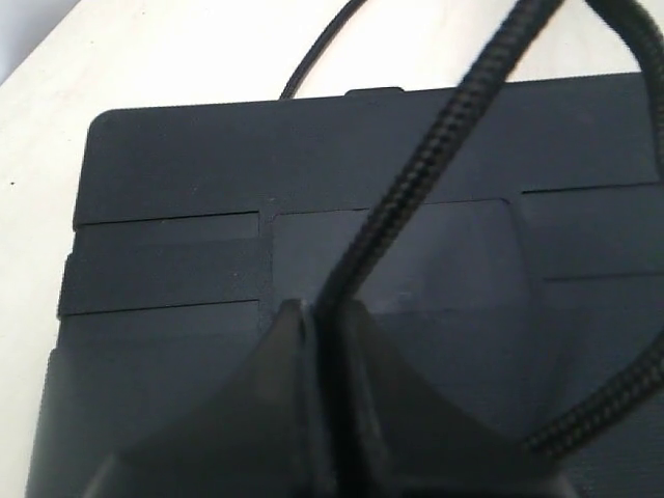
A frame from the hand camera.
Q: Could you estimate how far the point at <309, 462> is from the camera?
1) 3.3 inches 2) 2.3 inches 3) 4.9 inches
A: 2) 2.3 inches
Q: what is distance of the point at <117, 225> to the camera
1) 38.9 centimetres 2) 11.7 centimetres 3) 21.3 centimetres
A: 3) 21.3 centimetres
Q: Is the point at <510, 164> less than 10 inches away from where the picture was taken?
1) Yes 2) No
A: 1) Yes
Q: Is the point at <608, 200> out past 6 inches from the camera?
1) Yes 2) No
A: 1) Yes
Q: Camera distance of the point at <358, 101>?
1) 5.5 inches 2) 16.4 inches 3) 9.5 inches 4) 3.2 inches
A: 3) 9.5 inches
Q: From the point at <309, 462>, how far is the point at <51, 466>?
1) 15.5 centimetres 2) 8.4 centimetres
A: 1) 15.5 centimetres
